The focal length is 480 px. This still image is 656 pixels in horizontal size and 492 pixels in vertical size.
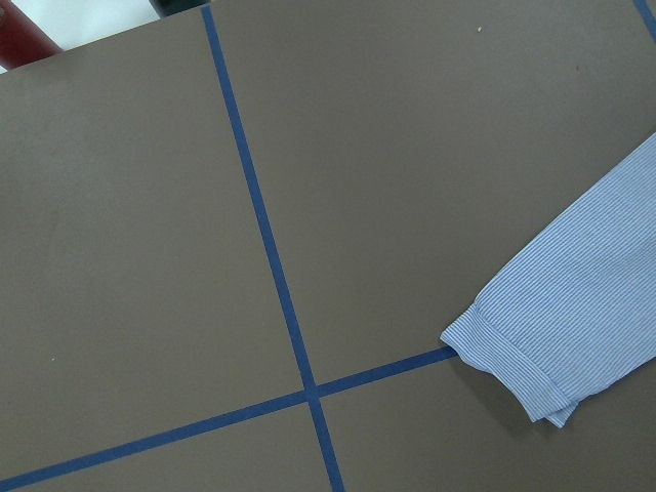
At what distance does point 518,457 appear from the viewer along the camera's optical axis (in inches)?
15.11

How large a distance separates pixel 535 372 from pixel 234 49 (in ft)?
1.336

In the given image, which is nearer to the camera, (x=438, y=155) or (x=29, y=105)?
(x=438, y=155)

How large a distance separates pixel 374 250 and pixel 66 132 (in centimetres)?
33.0

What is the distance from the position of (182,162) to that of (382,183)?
19.2 cm

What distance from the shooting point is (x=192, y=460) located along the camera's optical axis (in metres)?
0.406

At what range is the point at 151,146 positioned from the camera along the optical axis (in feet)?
1.526

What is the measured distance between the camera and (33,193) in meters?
0.467

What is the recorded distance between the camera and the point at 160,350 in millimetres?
426

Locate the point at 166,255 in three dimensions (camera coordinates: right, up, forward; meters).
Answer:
(-0.150, -0.006, 0.442)

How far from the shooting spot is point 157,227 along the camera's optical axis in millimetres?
449

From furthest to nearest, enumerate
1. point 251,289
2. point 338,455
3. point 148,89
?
point 148,89 > point 251,289 > point 338,455

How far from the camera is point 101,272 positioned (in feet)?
1.460

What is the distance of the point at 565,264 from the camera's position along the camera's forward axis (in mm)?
405

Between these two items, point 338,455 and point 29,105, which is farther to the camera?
point 29,105

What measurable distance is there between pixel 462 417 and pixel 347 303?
0.133 m

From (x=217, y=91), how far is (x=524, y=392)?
1.270 ft

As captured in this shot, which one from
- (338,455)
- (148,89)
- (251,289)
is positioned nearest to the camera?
(338,455)

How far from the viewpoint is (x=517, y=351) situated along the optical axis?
1.283 ft

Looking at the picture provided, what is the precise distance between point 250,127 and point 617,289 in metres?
0.358

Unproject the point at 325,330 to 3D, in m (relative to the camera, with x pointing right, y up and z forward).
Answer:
(-0.003, -0.071, 0.417)

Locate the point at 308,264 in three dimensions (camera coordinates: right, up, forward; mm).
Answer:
(-18, -15, 429)
